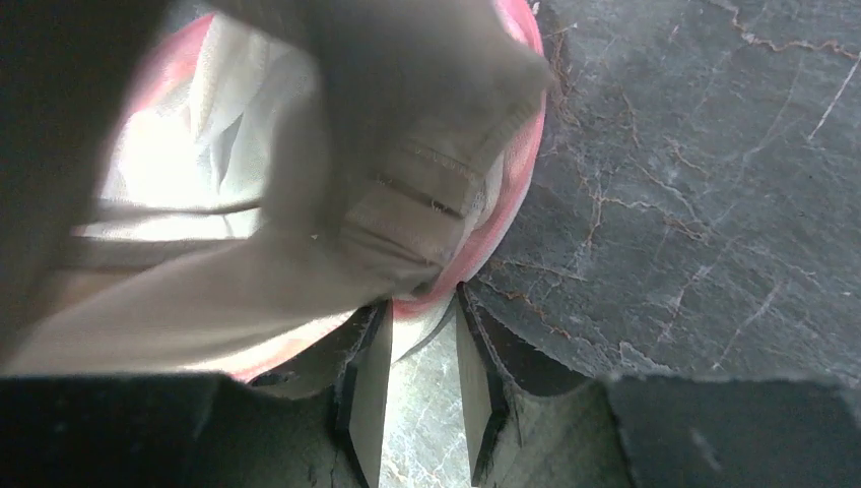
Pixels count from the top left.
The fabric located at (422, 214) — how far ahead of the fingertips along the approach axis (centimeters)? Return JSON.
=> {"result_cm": 1.3}
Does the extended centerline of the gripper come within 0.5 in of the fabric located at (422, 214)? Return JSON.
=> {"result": false}
